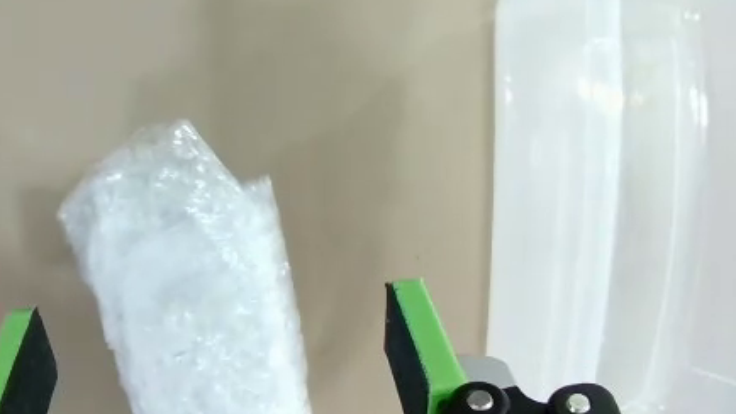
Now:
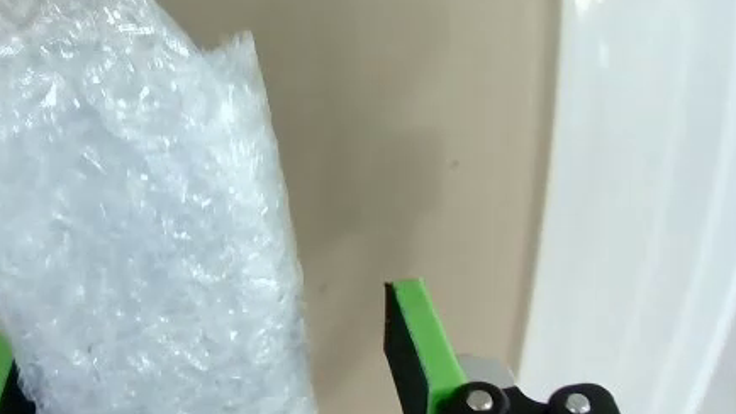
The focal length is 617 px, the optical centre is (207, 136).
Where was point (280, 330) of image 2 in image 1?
[284, 342]
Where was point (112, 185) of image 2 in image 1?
[194, 255]
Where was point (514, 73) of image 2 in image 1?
[459, 191]
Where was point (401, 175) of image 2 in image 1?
[376, 265]
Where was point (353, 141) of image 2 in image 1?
[341, 241]
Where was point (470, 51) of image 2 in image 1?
[424, 177]
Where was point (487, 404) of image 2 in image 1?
on the gripper
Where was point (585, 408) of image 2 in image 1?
on the gripper
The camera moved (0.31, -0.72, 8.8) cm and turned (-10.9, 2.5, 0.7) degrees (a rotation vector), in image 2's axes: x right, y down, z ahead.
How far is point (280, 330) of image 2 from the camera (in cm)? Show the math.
Match in image 1: (284, 342)
Lens distortion: too large to triangulate
Depth ≈ 10.8 cm
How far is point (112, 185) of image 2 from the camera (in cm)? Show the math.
Match in image 1: (194, 255)
Lens distortion: small
Corrected for the turn = (194, 255) rotated by (10.9, -2.5, -0.7) degrees = (168, 137)
Shift in x = 168 − 112 = 56 px
Pixels from centre = 168 − 207 = -39 px
Depth = (focal length × move right − pixels from centre × move ahead) ÷ shift = (617 × 0.31 − (-39) × 8.8) ÷ 56 = (191.27 − (-343.2)) ÷ 56 = 534.47 ÷ 56 = 9.5 cm
